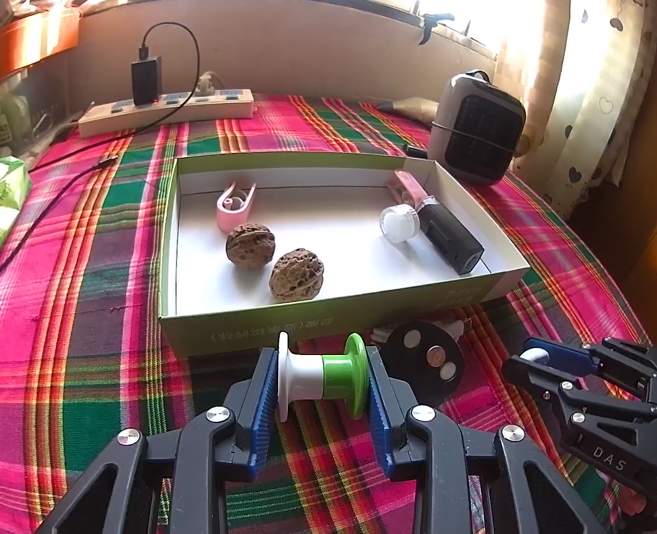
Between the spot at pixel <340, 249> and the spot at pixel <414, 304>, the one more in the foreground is the spot at pixel <414, 304>.
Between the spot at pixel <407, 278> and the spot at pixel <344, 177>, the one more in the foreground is the spot at pixel <407, 278>.
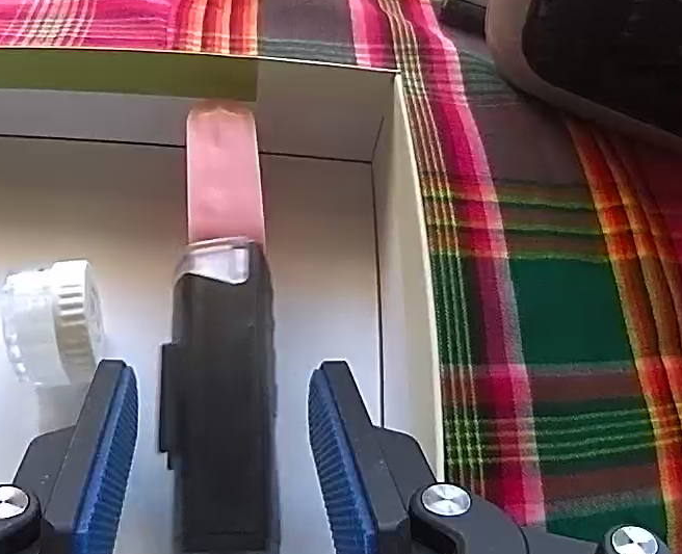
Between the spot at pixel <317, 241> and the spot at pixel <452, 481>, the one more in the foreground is the spot at pixel <452, 481>.
